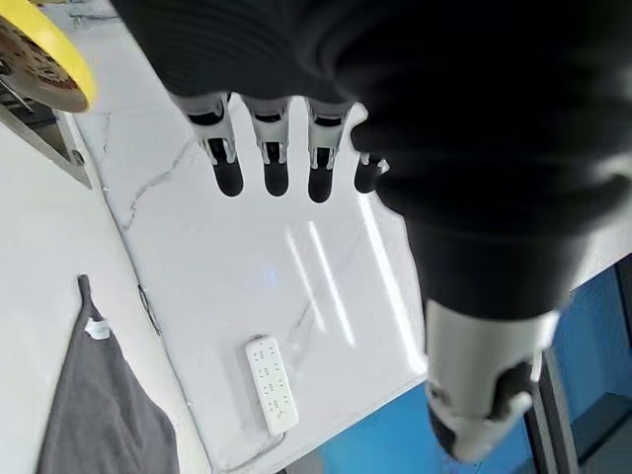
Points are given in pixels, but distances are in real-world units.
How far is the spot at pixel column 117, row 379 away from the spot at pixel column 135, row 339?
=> 16.8 cm
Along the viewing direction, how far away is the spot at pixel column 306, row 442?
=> 73.3 cm
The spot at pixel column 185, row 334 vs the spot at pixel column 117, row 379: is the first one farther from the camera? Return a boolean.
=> True
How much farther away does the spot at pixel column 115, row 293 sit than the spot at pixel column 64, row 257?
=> 12.6 cm
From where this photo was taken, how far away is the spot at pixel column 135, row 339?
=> 46.8 cm
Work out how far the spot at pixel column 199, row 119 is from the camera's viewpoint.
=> 12.3 cm
